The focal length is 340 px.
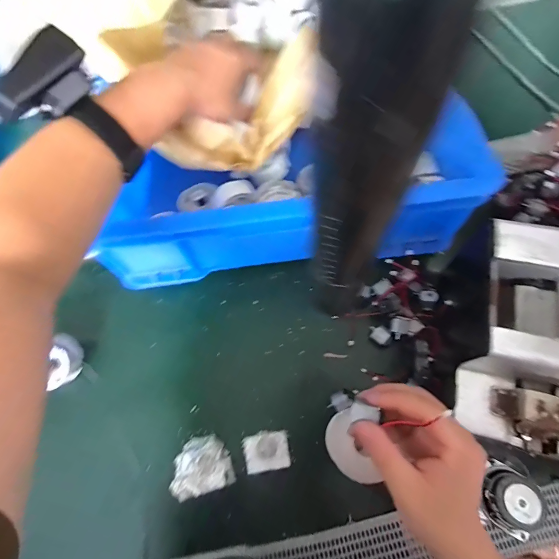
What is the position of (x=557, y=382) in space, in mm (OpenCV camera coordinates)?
(232, 86, 281)

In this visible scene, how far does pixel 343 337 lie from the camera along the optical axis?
1.352 ft

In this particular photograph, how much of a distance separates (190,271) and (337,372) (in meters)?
0.216

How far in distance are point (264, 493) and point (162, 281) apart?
283 mm

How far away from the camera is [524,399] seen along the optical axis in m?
0.281

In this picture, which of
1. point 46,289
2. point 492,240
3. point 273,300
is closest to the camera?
point 46,289

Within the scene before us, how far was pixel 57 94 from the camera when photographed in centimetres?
22.5

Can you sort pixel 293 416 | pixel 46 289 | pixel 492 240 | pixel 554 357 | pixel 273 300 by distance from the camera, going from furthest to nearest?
pixel 273 300 → pixel 293 416 → pixel 492 240 → pixel 554 357 → pixel 46 289

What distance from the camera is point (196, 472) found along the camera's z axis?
363 millimetres

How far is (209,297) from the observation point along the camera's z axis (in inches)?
17.27

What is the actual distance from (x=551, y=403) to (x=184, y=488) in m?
0.356

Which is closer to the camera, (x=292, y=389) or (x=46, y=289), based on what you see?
(x=46, y=289)

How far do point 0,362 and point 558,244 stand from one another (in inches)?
16.15

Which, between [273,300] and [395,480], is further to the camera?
[273,300]

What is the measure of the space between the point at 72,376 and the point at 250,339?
214 mm

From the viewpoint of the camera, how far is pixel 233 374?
40.3cm

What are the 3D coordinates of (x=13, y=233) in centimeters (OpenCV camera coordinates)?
(-15.8, -2.7, 20.0)

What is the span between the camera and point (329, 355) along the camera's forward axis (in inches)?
15.82

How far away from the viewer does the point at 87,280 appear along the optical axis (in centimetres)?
45.0

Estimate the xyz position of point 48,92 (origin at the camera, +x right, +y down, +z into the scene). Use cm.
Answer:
(-15.3, -12.4, 22.3)

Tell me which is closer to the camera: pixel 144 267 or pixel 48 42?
pixel 48 42

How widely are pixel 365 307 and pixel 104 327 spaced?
335mm

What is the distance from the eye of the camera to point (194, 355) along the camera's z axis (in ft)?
1.370
